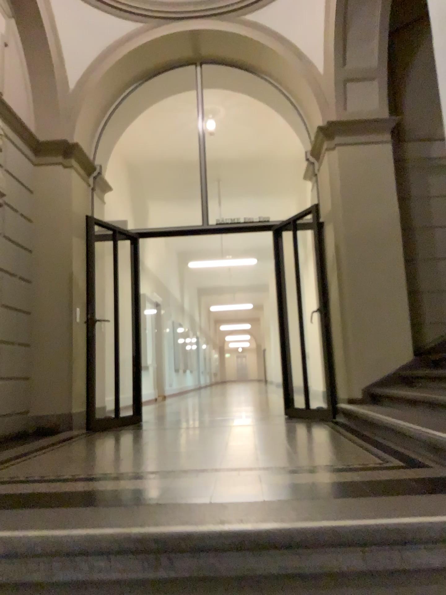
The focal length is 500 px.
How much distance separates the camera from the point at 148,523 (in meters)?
1.60

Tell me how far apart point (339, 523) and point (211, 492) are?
0.64m

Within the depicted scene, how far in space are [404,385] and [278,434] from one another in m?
1.35

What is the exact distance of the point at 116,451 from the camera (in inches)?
127

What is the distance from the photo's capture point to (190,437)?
3.72 metres

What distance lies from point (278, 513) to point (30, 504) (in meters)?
1.03

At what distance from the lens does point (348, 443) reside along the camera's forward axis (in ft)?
10.1

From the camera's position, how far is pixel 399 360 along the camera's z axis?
486cm

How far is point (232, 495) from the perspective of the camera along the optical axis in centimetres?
194

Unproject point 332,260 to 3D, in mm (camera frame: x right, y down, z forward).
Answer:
(1078, -353, 4992)

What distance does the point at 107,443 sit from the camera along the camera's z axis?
3.60 metres

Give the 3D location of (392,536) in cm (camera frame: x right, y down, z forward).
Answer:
(51, 72, 150)

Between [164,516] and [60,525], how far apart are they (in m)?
0.34

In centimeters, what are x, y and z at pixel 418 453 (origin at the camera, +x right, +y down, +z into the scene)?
(94, 76, 244)

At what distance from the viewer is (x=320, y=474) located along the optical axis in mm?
2258

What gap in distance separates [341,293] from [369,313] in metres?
0.34

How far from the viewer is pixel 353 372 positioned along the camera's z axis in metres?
4.91
